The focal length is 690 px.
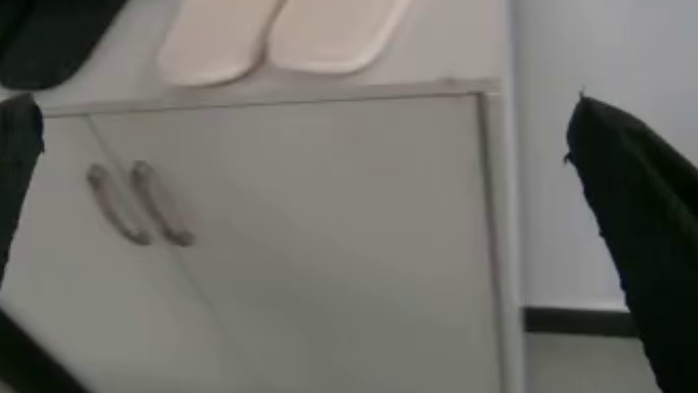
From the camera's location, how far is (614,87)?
77.4cm

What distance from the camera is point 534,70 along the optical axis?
75.8cm

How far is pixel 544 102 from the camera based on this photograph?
2.601 ft

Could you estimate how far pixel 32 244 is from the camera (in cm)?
58.8

